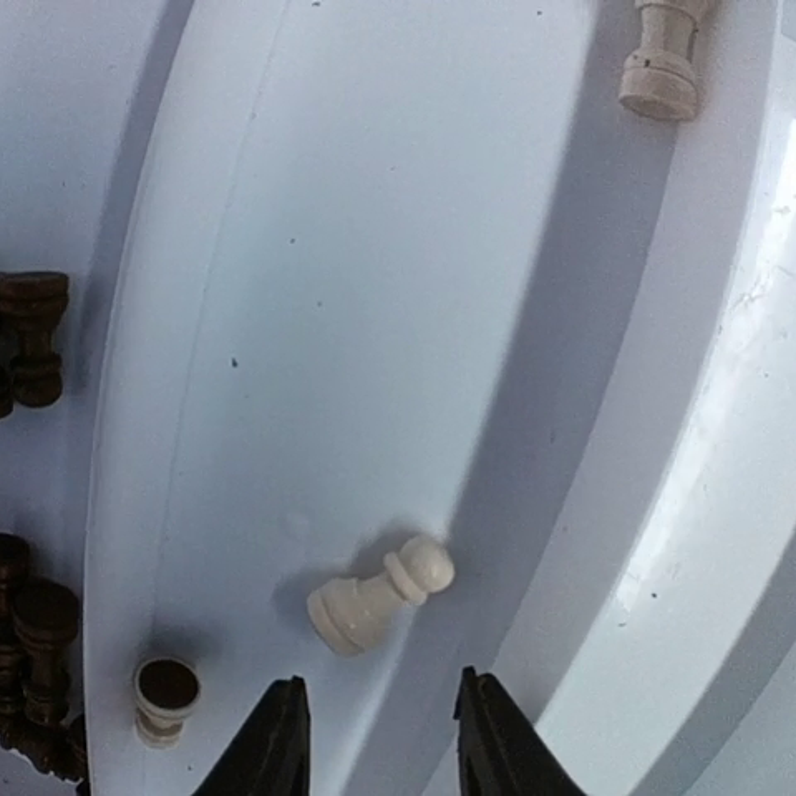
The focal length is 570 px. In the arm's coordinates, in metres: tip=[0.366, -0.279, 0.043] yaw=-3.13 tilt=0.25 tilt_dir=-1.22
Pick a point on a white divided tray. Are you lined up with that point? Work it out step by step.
White divided tray: pixel (402, 286)
Spot straight below the gripper: (392, 632)
Error right in the picture ≈ 0.003 m
Error up in the picture ≈ 0.071 m
Picture right, in the arm's axes = (cos(yaw), sin(yaw)) = (cos(-3.13), sin(-3.13)) = (-1.000, -0.012)
Picture up, in the arm's axes = (-sin(yaw), cos(yaw)) = (0.012, -1.000)
Move = error right * picture right + error up * picture up = 0.003 * (-1.000, -0.012) + 0.071 * (0.012, -1.000) = (-0.002, -0.071) m
Target = tip + move = (0.366, -0.279) + (-0.002, -0.071) = (0.364, -0.350) m
Length of the move = sqrt((-0.002)^2 + (-0.071)^2) = 0.071 m
Lined up (within 0.02 m)? 0.071 >= 0.02, so no
